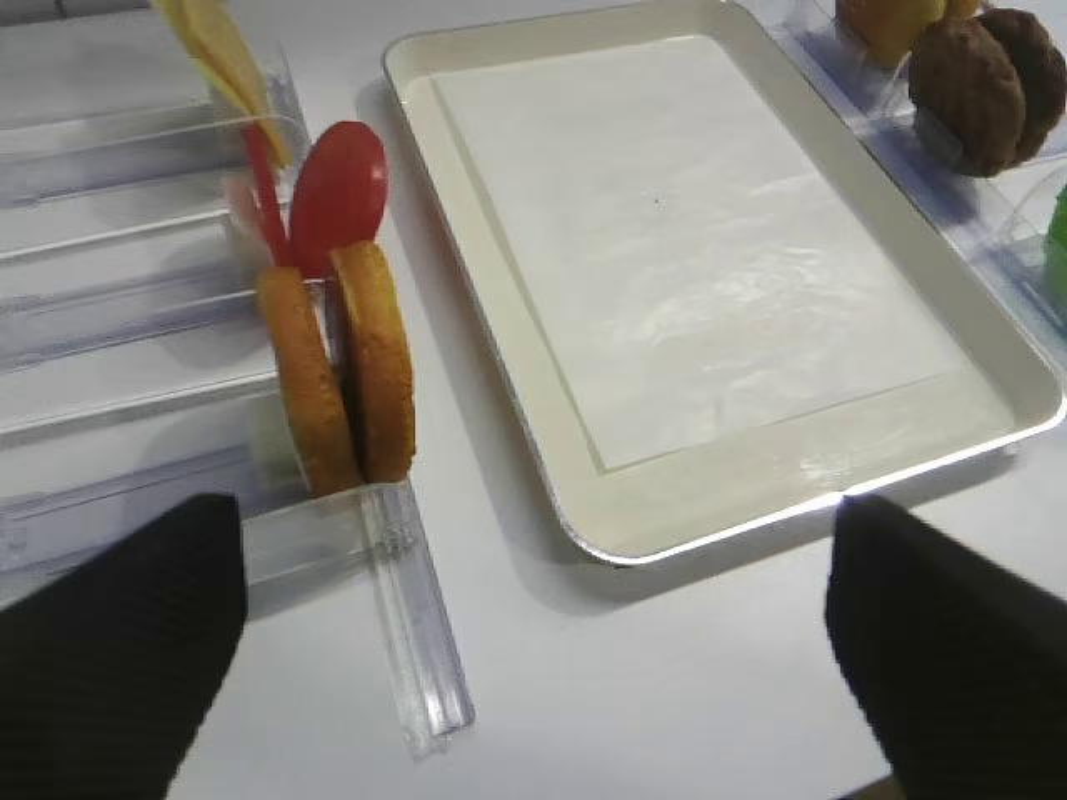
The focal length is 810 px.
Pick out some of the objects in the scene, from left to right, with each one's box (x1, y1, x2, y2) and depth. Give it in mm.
- yellow cheese slice: [155, 0, 292, 167]; 407 mm
- orange bread slice: [257, 268, 363, 497]; 282 mm
- orange bread slice: [333, 242, 415, 482]; 282 mm
- beige tray: [385, 0, 1064, 565]; 429 mm
- white paper sheet: [435, 37, 964, 470]; 444 mm

